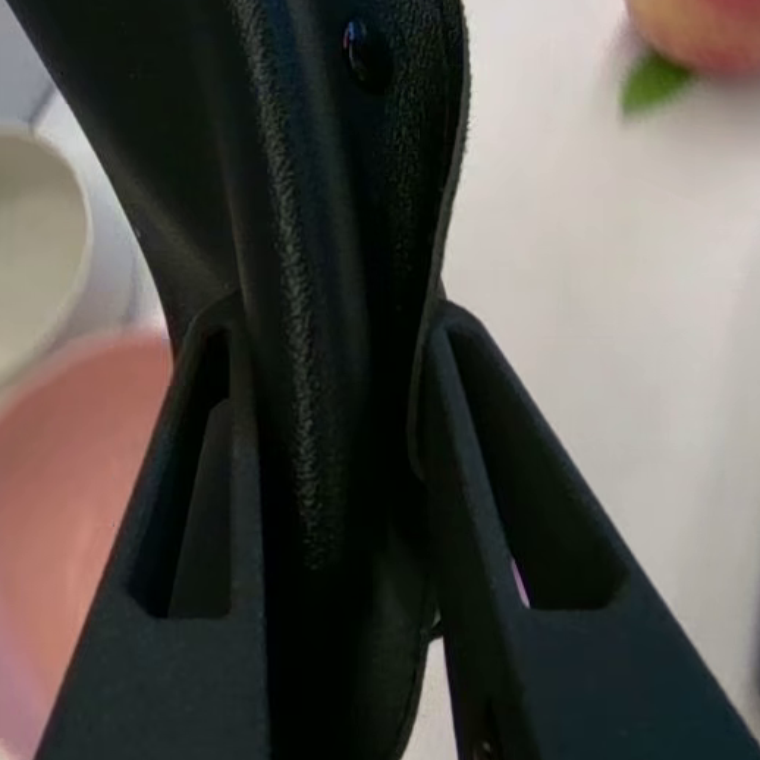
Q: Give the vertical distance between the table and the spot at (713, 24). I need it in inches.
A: 1.7 inches.
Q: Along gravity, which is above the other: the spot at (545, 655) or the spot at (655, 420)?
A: The spot at (545, 655).
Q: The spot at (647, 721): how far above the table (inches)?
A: 10.8 inches.
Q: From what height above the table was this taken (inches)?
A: 13.8 inches.
